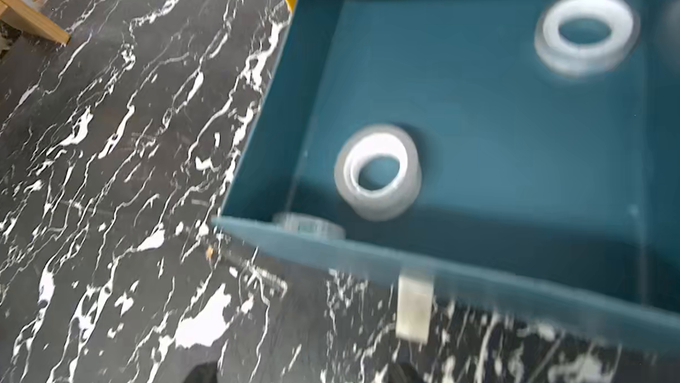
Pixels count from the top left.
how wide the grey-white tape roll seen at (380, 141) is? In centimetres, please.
5 centimetres

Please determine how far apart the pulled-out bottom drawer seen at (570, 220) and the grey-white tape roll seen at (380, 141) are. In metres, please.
0.10 metres

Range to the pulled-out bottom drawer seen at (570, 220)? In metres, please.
0.18 metres

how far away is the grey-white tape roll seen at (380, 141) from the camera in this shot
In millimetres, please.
222 millimetres

